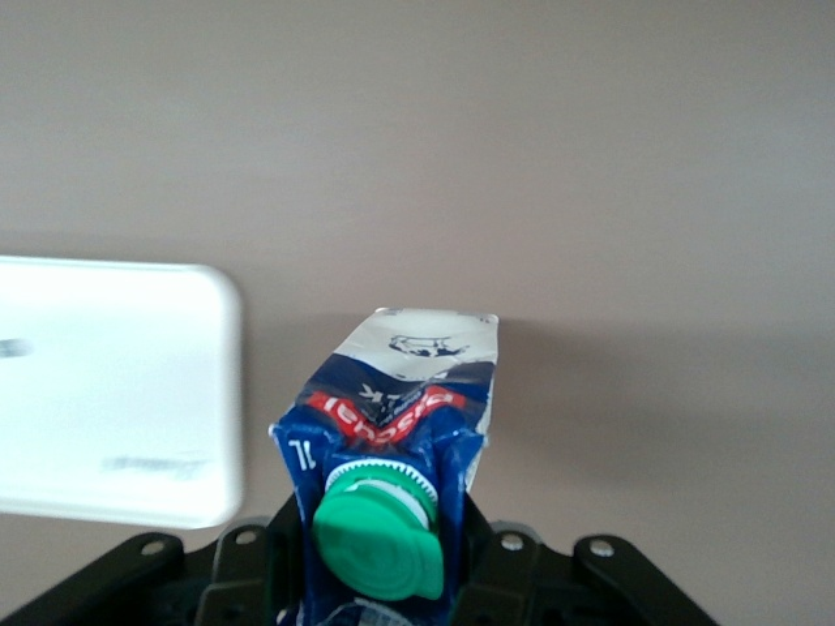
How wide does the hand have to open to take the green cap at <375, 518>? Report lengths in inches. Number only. 1.1
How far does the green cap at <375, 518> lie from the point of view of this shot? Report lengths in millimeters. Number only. 114
